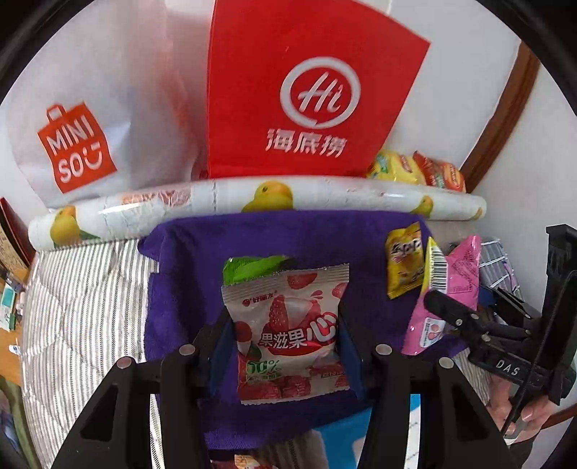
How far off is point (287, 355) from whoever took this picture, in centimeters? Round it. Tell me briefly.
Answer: The estimated depth of point (287, 355) from the camera is 10 cm.
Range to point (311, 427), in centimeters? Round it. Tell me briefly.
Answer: The distance between the lens and point (311, 427) is 12 cm.
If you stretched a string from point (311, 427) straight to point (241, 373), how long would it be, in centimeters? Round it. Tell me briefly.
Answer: Point (311, 427) and point (241, 373) are 8 cm apart.
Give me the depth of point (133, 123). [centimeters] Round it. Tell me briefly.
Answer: Along the camera's viewing axis, point (133, 123) is 14 cm out.
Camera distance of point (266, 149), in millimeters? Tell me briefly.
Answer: Along the camera's viewing axis, point (266, 149) is 235 mm out.
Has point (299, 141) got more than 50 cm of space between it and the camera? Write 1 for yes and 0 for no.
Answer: 0
